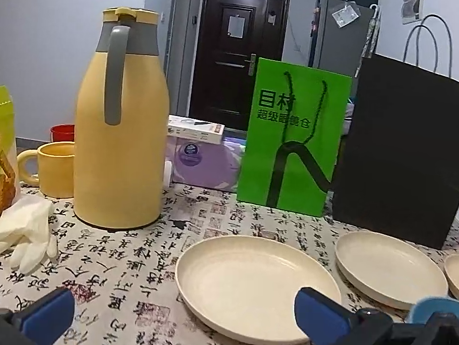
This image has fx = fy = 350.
Q: If this photo were placed immediately to the right of another photo, would the yellow thermos jug be closer to the join than to this photo's outer edge?
A: Yes
Q: Is the claim 'the yellow thermos jug is not on the left side of the photo' correct?
A: No
